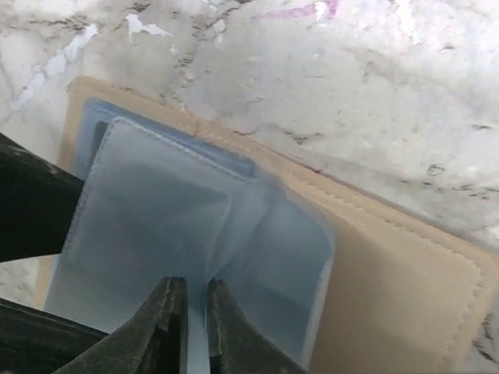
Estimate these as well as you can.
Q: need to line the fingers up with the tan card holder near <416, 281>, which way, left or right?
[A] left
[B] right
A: [B]
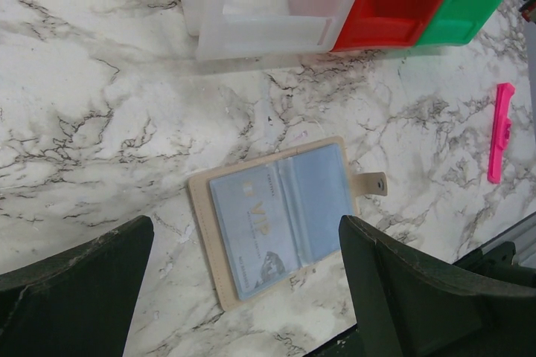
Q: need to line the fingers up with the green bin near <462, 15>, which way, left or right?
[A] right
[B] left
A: [A]
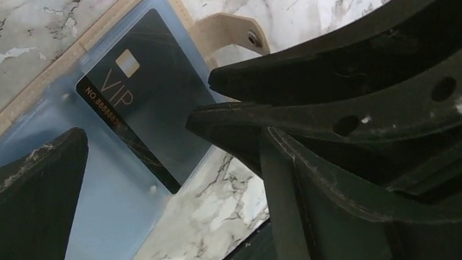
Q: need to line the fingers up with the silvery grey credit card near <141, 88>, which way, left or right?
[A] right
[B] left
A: [B]
